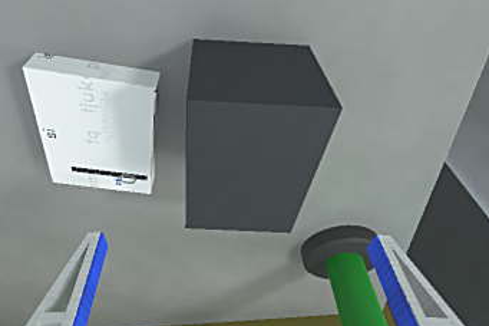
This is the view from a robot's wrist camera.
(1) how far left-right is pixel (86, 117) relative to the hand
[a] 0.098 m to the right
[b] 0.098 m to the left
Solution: [b]
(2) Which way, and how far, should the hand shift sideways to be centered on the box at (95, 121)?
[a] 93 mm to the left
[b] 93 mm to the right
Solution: [a]
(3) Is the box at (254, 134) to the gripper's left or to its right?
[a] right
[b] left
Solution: [a]
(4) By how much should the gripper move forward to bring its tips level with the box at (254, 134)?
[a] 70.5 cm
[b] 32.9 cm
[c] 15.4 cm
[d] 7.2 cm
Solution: [d]
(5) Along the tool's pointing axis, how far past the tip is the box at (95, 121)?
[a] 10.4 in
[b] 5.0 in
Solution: [b]
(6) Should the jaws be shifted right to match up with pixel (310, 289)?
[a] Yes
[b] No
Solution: [a]
